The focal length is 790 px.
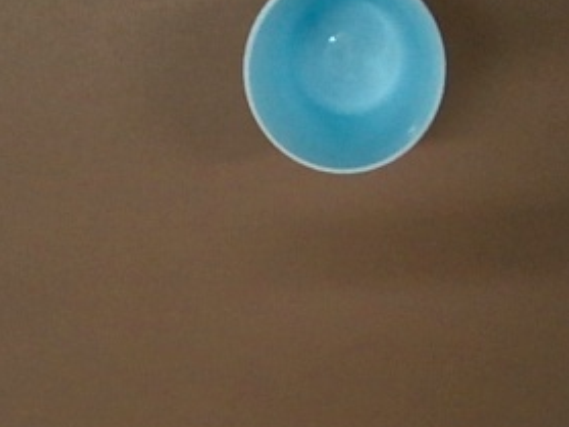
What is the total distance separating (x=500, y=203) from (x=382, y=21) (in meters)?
0.108

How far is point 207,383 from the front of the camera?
1.430 feet

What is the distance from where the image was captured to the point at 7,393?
45.1cm

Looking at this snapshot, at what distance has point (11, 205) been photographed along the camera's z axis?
42.1 centimetres

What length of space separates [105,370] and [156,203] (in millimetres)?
103

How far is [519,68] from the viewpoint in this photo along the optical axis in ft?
1.242

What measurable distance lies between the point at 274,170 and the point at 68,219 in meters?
0.113

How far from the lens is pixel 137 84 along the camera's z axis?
1.309 feet

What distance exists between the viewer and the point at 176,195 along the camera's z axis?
1.348 ft

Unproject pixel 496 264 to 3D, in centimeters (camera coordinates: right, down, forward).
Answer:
(10.8, 2.7, 40.2)

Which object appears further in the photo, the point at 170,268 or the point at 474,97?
the point at 170,268

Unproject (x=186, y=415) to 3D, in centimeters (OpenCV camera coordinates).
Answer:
(-5.6, 11.5, 44.2)

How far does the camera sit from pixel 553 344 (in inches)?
16.13

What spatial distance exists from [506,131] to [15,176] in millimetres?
250

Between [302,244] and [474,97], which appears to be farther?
[302,244]

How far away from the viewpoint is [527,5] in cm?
37.1

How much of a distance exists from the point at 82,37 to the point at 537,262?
0.251 m

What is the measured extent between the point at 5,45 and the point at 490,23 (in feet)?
0.768

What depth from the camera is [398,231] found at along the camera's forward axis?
404 millimetres

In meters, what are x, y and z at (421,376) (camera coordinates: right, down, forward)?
(0.074, 0.089, 0.422)
